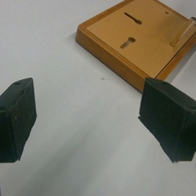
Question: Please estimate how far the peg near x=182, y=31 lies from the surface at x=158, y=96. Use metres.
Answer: 0.192m.

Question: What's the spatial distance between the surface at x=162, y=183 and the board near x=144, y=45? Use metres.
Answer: 0.159m.

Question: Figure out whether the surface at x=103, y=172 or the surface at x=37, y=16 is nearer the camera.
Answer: The surface at x=103, y=172.

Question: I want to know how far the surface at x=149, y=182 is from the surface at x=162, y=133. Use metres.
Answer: 0.093m.

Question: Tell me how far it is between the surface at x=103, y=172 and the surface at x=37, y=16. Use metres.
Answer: 0.216m.

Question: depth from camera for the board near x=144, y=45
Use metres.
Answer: 0.234m.

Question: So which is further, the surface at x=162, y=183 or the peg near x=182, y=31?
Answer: The peg near x=182, y=31.

